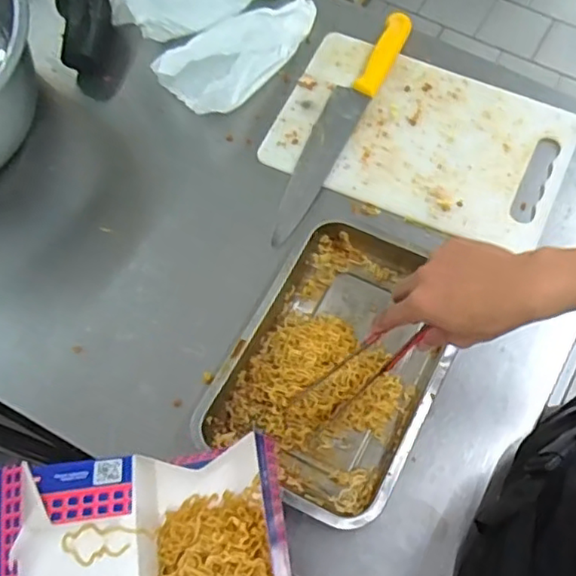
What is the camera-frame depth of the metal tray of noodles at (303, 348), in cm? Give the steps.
Opposite edges: (416, 252), (290, 507)
Physical span across the view ≈ 31.0 cm
Apparent span = sqrt((416 - 290)^2 + (507 - 252)^2) = 284 px
Focal length ≈ 600 px
Distance from the camera = focal length * physical span / apparent span = 600 * 31.0 / 284 = 65.5 cm
